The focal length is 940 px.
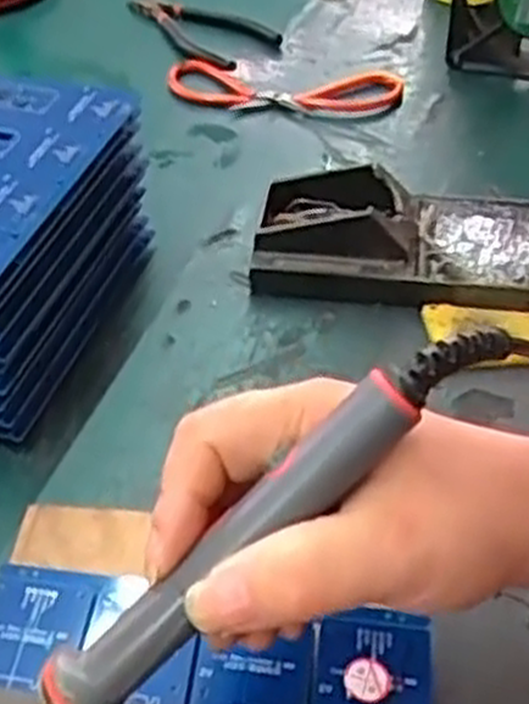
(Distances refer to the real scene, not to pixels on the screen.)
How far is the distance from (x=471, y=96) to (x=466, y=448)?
1.411ft

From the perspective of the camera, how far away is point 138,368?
0.469m

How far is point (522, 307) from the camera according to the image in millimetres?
484

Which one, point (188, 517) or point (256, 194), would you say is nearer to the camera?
point (188, 517)

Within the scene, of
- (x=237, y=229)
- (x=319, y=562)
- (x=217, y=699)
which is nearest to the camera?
(x=319, y=562)

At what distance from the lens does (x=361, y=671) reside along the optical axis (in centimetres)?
33.5

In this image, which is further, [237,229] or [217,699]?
[237,229]

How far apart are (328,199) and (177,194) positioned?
99 mm

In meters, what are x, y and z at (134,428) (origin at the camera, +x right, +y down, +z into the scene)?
(-0.061, 0.035, 0.441)

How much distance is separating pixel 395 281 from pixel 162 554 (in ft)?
0.845

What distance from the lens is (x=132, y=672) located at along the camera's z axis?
0.274 meters

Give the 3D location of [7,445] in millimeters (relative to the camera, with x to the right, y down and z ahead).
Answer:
(-119, 43, 433)

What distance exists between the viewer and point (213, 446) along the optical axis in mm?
271

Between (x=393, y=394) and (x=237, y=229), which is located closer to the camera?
(x=393, y=394)

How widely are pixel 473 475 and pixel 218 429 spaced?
73 mm

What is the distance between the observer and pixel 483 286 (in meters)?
0.480

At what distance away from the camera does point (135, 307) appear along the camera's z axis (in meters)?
0.500

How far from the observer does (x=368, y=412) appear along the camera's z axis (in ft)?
0.843

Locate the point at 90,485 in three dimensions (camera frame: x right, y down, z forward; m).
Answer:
(-0.077, 0.059, 0.416)

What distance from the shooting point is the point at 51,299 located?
1.460 ft

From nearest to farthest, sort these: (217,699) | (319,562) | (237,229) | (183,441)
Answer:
(319,562), (183,441), (217,699), (237,229)

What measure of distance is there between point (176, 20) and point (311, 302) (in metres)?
0.348

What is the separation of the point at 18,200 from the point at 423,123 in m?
0.301
